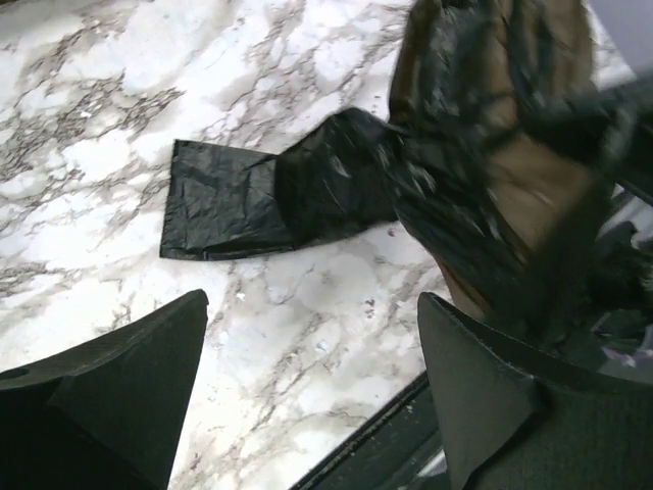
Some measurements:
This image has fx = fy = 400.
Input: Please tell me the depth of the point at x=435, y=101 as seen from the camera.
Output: 214 millimetres
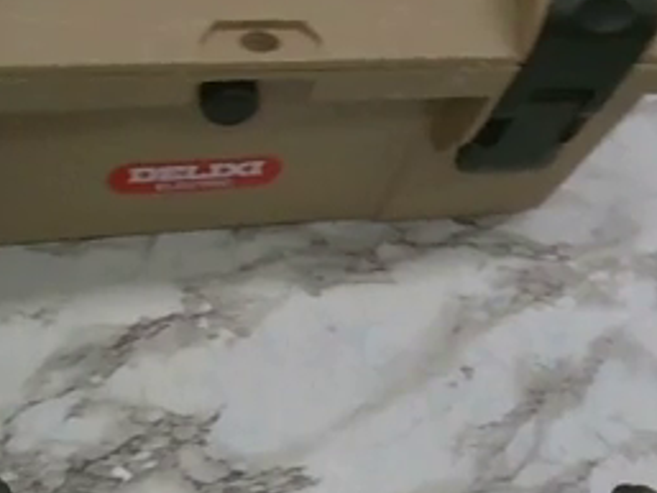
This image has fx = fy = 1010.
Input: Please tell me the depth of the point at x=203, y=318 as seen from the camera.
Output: 501 millimetres
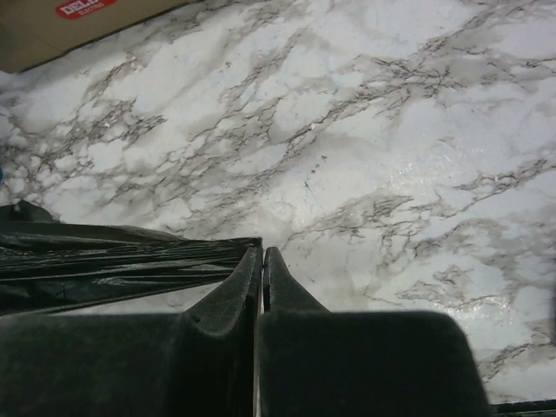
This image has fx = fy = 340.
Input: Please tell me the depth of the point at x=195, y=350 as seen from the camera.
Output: 43 millimetres
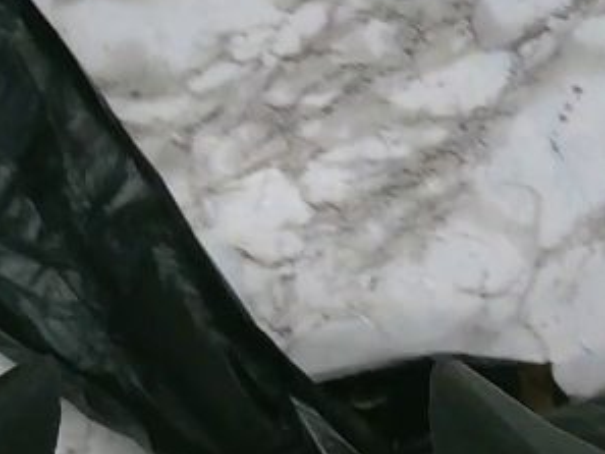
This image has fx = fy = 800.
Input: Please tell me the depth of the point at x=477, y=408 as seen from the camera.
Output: 115 millimetres
